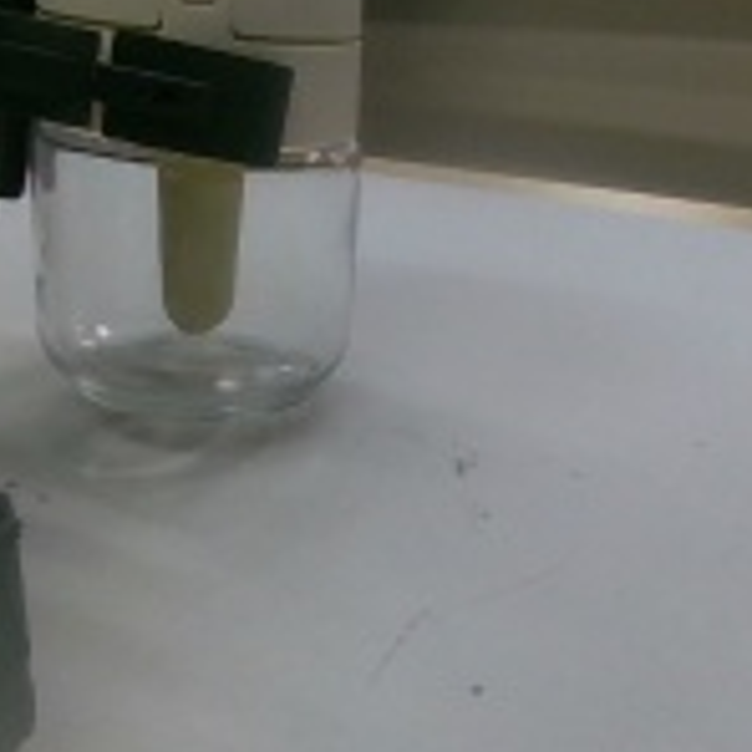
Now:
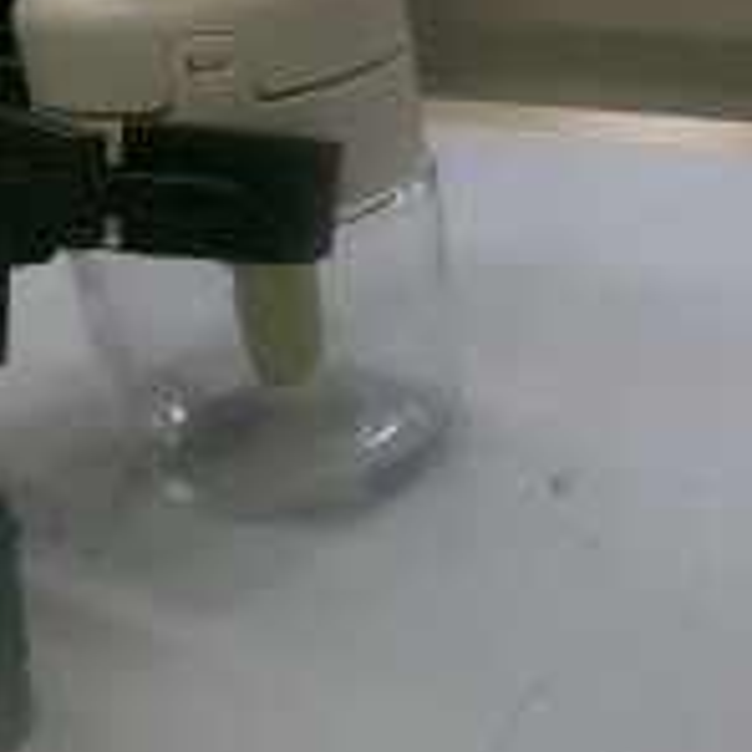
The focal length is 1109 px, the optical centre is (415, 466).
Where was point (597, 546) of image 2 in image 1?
[456, 499]
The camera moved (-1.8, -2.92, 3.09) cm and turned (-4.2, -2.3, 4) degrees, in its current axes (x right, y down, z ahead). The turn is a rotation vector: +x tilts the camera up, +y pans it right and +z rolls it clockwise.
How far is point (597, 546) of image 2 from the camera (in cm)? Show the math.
In image 1: (456, 499)
Lens distortion: small
With the camera's turn undone = (456, 499) rotated by (4.2, 2.3, -4) degrees = (500, 413)
Shift in y = 413 - 546 = -133 px
Pixels from centre = 413 - 466 = -53 px
Depth = (focal length * move down - pixels from centre * move ahead) / shift = (1109 * (-2.92) - (-53) * 3.09) / (-133) = (-3238.28 - (-163.77)) / (-133) = -3074.51 / (-133) = 23.1 cm
